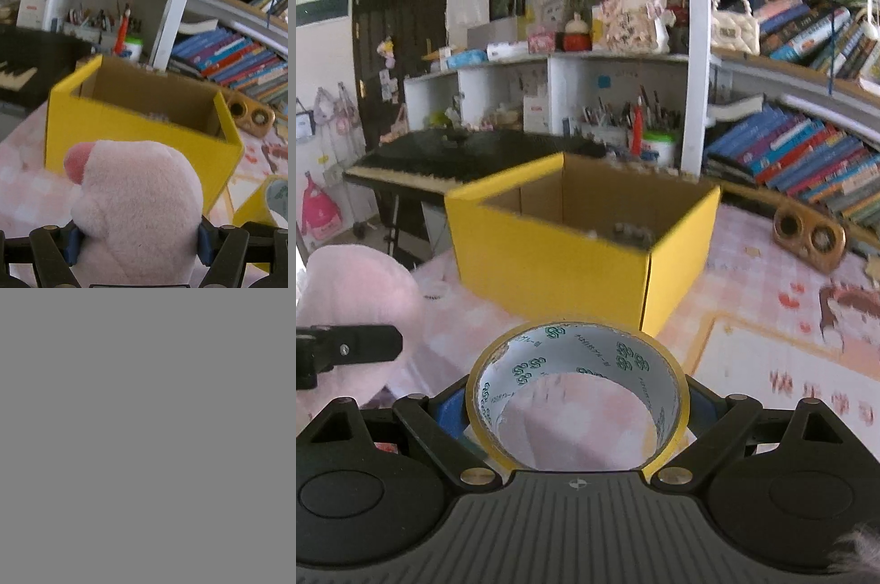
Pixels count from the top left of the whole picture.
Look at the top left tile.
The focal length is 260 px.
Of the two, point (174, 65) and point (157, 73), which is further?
point (174, 65)

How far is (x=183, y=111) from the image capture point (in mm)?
485

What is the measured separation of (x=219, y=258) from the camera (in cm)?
7.4

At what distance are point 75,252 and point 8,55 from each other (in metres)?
0.65

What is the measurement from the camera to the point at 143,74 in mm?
459

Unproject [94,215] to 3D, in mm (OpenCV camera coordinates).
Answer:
(-21, 31, 106)

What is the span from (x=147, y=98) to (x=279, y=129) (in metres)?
0.50

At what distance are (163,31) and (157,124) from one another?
50.3 cm

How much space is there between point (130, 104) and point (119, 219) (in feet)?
1.31

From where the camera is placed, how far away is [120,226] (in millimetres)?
105

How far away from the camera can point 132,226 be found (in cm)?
10.5

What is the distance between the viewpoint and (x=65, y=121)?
0.29 m

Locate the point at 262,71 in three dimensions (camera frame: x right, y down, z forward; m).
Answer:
(0.402, -0.248, 0.783)

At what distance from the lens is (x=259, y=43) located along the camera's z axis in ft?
2.43

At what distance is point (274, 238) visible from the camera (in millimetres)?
85

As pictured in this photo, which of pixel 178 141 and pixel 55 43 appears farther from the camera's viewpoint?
pixel 55 43
